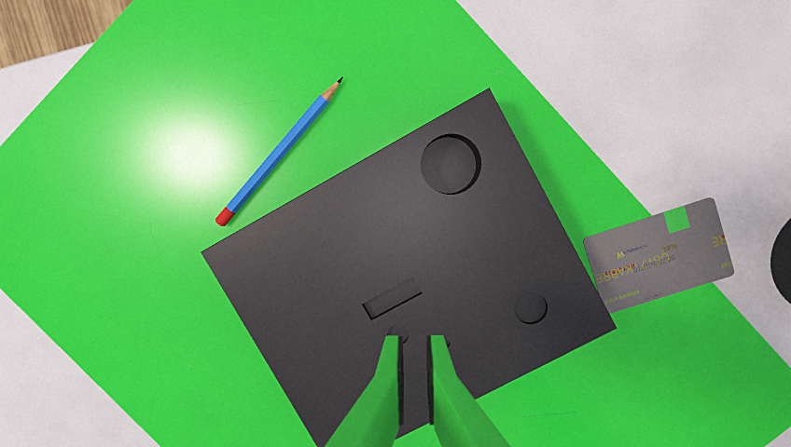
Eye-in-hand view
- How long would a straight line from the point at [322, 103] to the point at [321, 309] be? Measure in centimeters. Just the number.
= 12.8
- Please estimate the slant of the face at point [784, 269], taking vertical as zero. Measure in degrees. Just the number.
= 5
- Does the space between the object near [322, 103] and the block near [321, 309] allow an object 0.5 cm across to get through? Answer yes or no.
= yes
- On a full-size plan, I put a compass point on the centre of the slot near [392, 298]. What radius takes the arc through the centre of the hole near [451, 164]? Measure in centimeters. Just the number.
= 8.5
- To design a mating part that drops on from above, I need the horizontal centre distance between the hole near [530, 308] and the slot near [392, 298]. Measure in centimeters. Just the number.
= 8.0
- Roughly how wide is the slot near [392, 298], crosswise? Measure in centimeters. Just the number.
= 1.1
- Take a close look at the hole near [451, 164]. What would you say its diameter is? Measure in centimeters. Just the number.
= 3.4
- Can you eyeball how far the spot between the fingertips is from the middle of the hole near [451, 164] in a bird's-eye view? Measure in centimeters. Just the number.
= 7.1
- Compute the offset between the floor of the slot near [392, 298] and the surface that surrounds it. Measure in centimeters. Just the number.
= 0.5
